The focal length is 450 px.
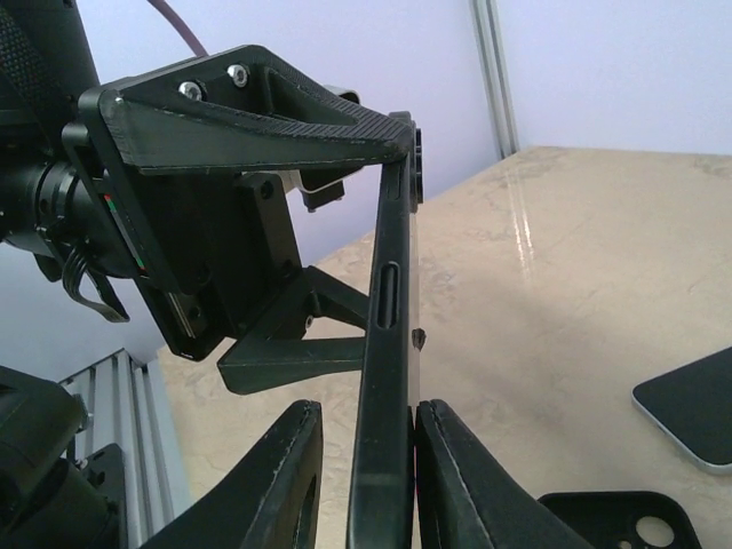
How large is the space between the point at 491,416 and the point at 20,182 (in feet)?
1.022

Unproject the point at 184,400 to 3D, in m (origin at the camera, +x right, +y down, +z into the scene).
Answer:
(-0.190, 0.135, 0.466)

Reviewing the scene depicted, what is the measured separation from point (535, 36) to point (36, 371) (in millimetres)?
860

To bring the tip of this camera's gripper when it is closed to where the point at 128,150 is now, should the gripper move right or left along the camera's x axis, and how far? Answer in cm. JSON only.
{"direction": "left", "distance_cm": 6.8}

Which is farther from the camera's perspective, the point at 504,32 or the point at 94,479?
the point at 504,32

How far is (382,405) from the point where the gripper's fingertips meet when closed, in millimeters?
26

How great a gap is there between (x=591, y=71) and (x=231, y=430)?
67.0 cm

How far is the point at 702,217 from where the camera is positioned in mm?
454

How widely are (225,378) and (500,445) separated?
0.689ft

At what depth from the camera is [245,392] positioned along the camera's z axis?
179 millimetres

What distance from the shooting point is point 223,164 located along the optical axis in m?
0.125

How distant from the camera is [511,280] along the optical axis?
466 millimetres

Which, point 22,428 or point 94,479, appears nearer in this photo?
point 22,428

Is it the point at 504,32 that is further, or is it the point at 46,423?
the point at 504,32

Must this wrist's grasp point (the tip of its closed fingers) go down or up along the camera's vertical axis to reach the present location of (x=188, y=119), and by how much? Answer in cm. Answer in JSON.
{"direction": "up", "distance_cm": 7.4}

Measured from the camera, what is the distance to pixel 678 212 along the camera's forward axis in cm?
47.6

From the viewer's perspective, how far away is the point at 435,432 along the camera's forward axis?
3.04 inches

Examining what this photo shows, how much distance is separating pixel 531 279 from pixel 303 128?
385 mm

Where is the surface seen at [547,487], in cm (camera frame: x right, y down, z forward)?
(11.0, 13.0, 26.9)

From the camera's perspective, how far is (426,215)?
26.88 inches

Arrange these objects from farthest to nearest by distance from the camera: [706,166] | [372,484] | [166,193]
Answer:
1. [706,166]
2. [166,193]
3. [372,484]

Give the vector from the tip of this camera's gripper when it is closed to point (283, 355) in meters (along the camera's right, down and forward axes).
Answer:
(-0.032, -0.002, 0.075)

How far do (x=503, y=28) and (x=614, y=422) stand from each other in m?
0.672

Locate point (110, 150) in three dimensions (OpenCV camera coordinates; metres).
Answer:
(-0.074, -0.035, 0.128)

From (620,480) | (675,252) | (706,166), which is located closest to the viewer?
(620,480)

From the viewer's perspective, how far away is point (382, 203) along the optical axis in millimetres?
112

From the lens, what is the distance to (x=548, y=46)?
682 millimetres
